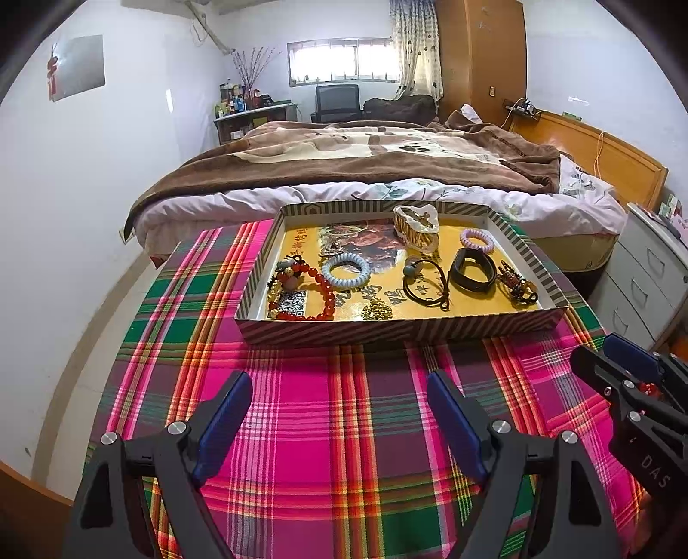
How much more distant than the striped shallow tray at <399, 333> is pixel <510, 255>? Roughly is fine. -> Approximately 10 centimeters.
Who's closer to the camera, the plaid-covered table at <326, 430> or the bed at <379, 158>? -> That would be the plaid-covered table.
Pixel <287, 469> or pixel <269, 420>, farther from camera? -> Looks like pixel <269, 420>.
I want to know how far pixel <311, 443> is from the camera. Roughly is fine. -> The depth is 17 centimeters.
